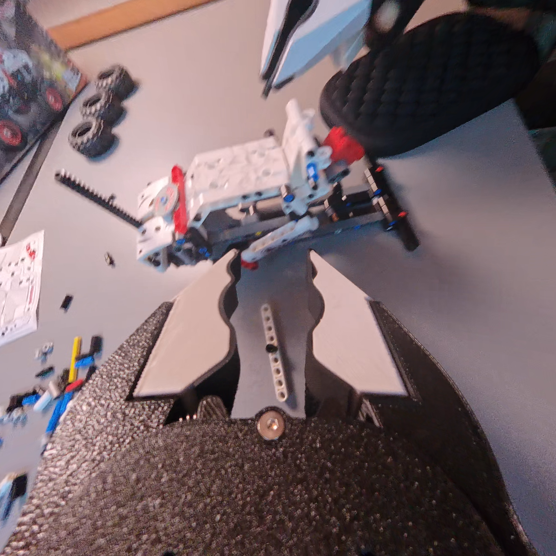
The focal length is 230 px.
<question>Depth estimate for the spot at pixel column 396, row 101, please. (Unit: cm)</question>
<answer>21.4 cm.</answer>
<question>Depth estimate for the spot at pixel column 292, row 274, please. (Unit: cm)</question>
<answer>20.1 cm.</answer>
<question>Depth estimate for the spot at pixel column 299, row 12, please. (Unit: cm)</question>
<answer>14.4 cm.</answer>
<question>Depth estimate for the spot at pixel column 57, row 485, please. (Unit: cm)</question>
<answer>4.6 cm.</answer>
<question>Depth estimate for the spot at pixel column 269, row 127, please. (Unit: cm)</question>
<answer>26.9 cm.</answer>
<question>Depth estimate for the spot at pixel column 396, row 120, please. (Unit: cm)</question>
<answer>20.7 cm.</answer>
